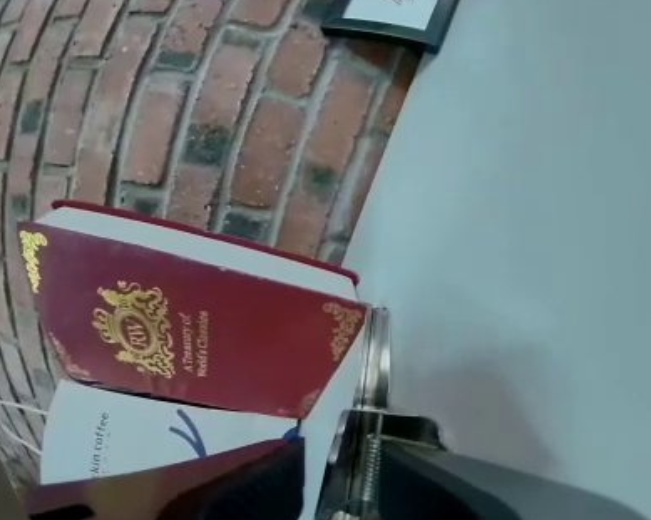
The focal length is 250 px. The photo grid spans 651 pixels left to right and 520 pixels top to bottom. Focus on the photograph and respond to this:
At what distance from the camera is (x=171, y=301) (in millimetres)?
158

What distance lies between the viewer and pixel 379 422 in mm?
91

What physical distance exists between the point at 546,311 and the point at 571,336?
1.2cm

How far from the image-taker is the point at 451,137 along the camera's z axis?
14.9 cm

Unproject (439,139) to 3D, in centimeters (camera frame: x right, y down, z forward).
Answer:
(7.5, -8.5, 16.2)

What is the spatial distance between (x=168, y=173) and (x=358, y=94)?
0.202m

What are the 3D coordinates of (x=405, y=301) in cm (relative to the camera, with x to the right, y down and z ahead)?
(4.7, 2.3, 14.2)

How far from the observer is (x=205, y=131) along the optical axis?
9.13 inches

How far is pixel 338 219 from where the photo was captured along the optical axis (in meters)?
0.274

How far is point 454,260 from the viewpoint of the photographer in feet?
0.379

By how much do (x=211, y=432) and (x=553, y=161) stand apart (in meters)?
0.318

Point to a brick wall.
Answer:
[56,49]

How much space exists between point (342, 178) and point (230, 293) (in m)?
0.168

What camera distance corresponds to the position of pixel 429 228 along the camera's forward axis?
143 mm

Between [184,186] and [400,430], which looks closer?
[400,430]

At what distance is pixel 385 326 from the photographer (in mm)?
138

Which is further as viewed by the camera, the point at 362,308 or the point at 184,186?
the point at 184,186

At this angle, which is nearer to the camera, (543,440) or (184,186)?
(543,440)
